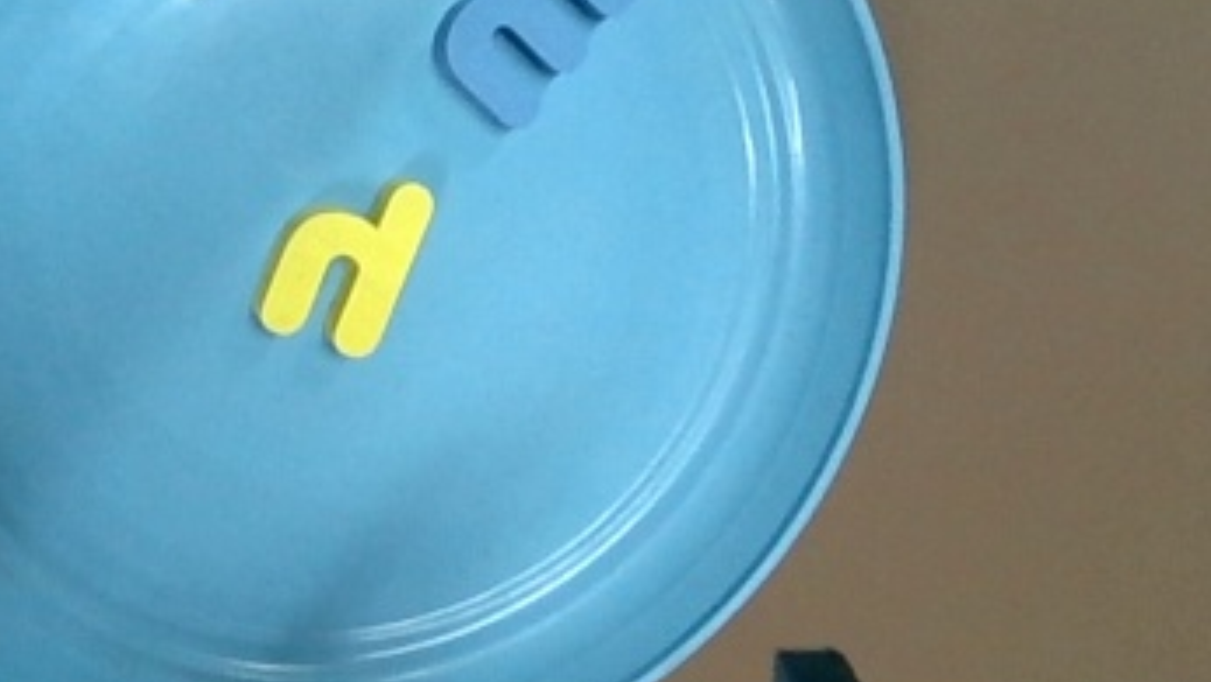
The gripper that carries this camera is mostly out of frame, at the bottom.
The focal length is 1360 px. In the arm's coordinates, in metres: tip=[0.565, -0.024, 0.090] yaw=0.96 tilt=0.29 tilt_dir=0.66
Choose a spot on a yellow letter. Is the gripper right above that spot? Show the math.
Yellow letter: pixel (383, 267)
Going straight down, the gripper lands at: (268, 412)
Gap right in the image ~ 0.020 m
Gap up in the image ~ 0.027 m
Image right, in the arm's axes = (cos(yaw), sin(yaw)) = (cos(0.96), sin(0.96)) = (0.574, 0.819)
Image up, in the arm's axes = (-sin(yaw), cos(yaw)) = (-0.819, 0.574)
Move = gap right * image right + gap up * image up = 0.020 * (0.574, 0.819) + 0.027 * (-0.819, 0.574) = (-0.011, 0.032) m
Goal = tip + move = (0.565, -0.024) + (-0.011, 0.032) = (0.554, 0.008) m
Length of the move = sqrt((-0.011)**2 + 0.032**2) = 0.034 m
Lined up (within 0.02 m)? 0.034 >= 0.02, so no
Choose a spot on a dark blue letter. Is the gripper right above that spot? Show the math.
Dark blue letter: pixel (533, 8)
Going straight down, the gripper lands at: (268, 412)
Gap right in the image ~ 0.049 m
Gap up in the image ~ 0.072 m
Image right, in the arm's axes = (cos(yaw), sin(yaw)) = (cos(0.96), sin(0.96)) = (0.574, 0.819)
Image up, in the arm's axes = (-sin(yaw), cos(yaw)) = (-0.819, 0.574)
Move = gap right * image right + gap up * image up = 0.049 * (0.574, 0.819) + 0.072 * (-0.819, 0.574) = (-0.031, 0.081) m
Goal = tip + move = (0.565, -0.024) + (-0.031, 0.081) = (0.534, 0.057) m
Length of the move = sqrt((-0.031)**2 + 0.081**2) = 0.087 m
Lined up (within 0.02 m)? 0.087 >= 0.02, so no
